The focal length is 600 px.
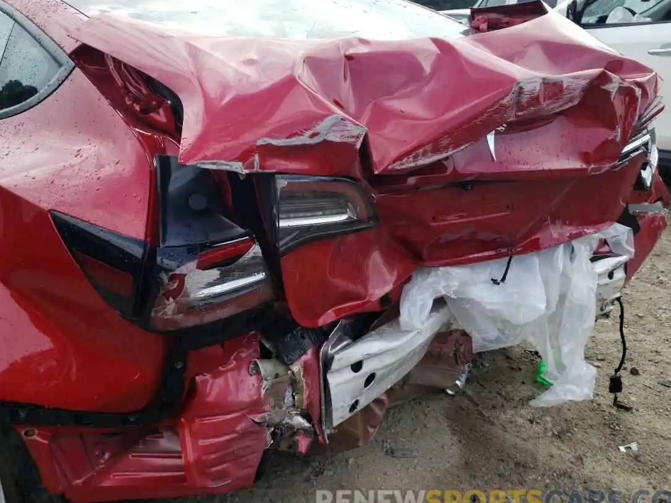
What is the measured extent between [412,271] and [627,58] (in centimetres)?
87

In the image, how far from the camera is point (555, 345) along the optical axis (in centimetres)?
178

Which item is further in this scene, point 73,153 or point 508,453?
point 508,453

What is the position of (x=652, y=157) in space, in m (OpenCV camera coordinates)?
(1.09, -0.32, 2.07)

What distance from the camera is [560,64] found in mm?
1581

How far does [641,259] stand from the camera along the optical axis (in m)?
2.17

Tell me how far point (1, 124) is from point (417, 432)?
1.66 m

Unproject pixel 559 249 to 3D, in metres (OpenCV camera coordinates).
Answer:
(0.62, -0.01, 1.66)

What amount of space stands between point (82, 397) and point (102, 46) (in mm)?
762

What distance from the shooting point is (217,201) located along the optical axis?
1207mm

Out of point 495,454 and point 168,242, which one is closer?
point 168,242

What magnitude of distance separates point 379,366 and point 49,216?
0.81 metres

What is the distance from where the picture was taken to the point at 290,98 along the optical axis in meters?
1.14

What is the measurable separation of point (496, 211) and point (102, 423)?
1.04m

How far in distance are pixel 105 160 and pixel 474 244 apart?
2.93 feet

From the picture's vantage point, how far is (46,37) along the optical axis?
1.51 metres

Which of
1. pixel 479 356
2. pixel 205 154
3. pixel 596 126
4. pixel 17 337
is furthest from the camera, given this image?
pixel 479 356

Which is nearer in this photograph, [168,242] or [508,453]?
[168,242]

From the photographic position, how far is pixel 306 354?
4.54 feet

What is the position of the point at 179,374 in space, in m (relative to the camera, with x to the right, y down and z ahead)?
(-0.34, 0.27, 1.32)

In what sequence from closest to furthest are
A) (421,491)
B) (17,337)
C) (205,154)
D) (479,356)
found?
1. (205,154)
2. (17,337)
3. (421,491)
4. (479,356)

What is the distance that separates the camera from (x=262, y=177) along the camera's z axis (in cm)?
117

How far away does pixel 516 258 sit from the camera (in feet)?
5.25
